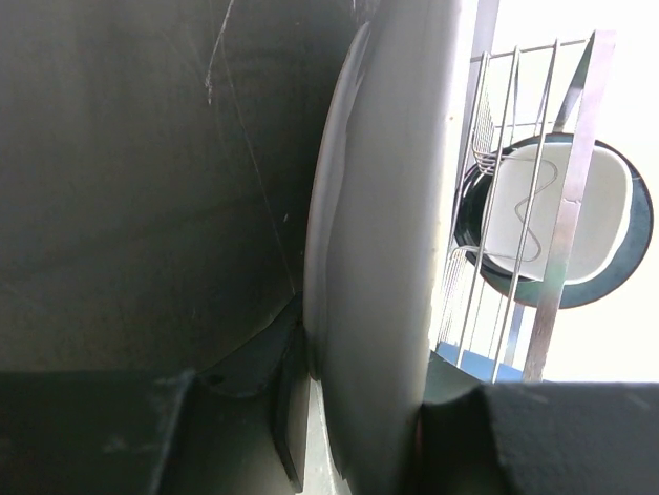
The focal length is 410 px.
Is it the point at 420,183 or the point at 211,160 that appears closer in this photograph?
the point at 420,183

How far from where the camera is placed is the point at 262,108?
0.12 m

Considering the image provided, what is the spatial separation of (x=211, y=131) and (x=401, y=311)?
0.06 m

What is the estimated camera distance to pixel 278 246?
0.14 meters

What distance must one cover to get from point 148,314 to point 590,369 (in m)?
0.87

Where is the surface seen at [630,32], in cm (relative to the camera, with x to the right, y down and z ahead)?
(42.9, -30.7, 57.5)

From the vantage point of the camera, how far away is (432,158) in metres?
0.07

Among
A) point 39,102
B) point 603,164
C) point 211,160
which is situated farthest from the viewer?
point 603,164

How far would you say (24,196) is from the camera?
0.206ft

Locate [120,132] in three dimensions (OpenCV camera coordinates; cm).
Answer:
(-3.9, -2.1, 7.6)

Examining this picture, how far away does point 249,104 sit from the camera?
0.11 metres

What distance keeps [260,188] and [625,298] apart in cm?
78.8

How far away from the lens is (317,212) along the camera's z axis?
9.7cm

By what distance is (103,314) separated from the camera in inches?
3.13

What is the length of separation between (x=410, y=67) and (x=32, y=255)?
2.69 inches

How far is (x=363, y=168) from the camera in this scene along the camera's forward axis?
7.3cm

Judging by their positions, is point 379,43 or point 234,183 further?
point 234,183

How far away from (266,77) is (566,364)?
0.85 metres

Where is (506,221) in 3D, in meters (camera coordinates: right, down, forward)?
(0.146, -0.022, 0.334)

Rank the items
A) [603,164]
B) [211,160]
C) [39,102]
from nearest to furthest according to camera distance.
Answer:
[39,102], [211,160], [603,164]

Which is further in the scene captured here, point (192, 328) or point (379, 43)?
point (192, 328)

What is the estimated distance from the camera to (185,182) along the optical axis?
9.3 cm

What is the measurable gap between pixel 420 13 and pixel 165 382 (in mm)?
65
